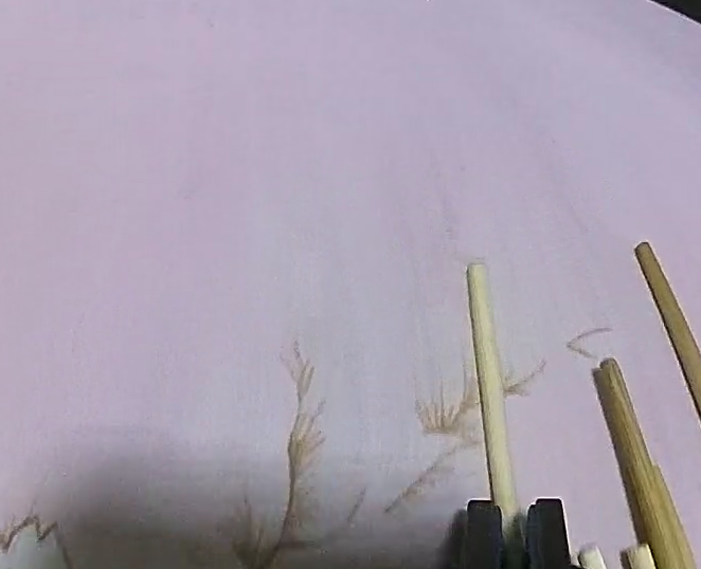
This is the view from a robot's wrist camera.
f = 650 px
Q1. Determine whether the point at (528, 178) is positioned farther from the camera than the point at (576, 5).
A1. No.

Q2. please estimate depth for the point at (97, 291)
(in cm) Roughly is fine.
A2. The depth is 13 cm.

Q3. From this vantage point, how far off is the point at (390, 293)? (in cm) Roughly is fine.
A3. About 14 cm.

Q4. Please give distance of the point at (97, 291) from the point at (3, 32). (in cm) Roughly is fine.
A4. They're about 10 cm apart.

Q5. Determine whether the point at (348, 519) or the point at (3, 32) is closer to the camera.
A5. Closer: the point at (348, 519)

